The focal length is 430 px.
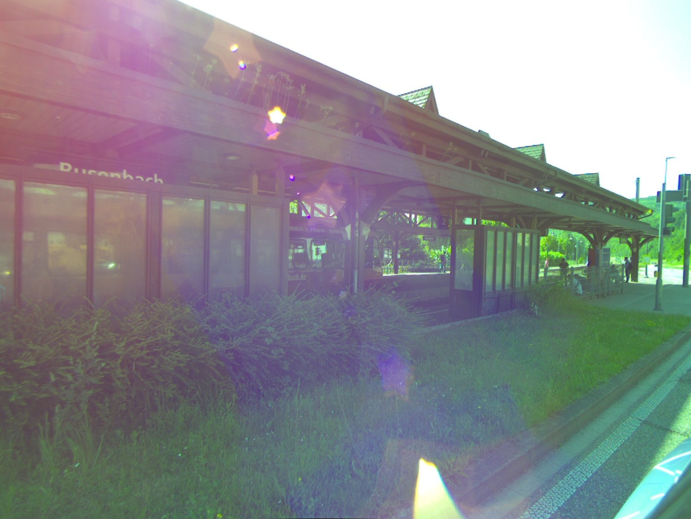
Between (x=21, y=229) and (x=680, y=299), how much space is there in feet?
66.2

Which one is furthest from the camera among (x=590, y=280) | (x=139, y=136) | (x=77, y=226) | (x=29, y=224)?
(x=590, y=280)

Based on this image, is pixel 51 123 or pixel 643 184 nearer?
pixel 51 123

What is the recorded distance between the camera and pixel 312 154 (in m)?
5.60

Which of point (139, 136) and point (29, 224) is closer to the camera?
point (29, 224)

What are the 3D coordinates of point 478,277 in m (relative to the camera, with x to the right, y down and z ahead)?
(3.25, 0.43, 10.69)

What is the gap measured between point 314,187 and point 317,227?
10420 millimetres

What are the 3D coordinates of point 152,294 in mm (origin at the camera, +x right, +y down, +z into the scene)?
(-2130, 373, 4644)

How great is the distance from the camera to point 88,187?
4137 millimetres

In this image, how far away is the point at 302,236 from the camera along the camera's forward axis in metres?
18.2

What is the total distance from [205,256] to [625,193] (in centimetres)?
2520

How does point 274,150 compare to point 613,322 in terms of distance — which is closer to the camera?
point 274,150

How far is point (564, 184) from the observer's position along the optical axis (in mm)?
18681

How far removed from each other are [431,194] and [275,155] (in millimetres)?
5350

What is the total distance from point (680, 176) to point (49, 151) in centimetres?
3217

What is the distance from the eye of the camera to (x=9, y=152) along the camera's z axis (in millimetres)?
5818

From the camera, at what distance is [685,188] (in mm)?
26635

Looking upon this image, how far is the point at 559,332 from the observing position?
791cm

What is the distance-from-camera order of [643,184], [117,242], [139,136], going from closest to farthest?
[117,242] → [139,136] → [643,184]

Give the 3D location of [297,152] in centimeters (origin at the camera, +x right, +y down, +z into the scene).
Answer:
(-61, -131, 539)

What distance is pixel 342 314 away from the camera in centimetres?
552

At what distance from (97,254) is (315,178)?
15.0ft

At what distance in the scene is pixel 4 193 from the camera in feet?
12.0
